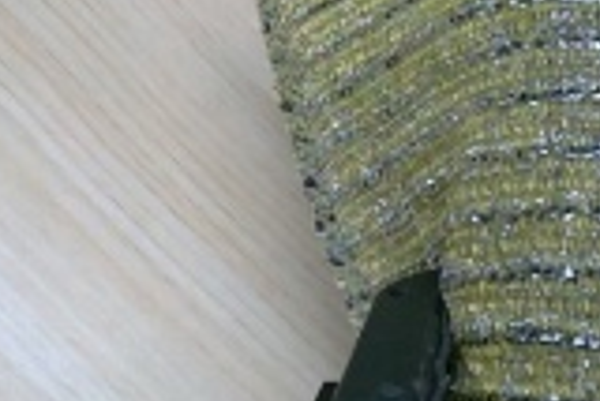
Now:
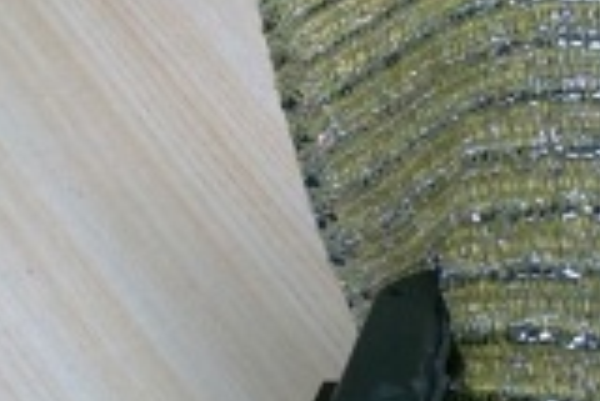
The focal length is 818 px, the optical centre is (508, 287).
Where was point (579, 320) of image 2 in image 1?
moved
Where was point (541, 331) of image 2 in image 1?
moved
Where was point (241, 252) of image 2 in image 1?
out of view
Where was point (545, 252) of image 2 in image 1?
moved
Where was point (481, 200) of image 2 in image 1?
moved
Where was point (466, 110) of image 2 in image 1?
moved
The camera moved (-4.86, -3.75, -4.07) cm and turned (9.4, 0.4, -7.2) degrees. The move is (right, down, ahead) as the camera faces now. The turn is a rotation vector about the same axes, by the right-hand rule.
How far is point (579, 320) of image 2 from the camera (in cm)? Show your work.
Match in image 1: it moved, so can't triangulate
Depth by eye ≈ 8.5 cm
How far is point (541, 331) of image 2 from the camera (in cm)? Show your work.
Match in image 1: it moved, so can't triangulate
Depth by eye ≈ 8.5 cm
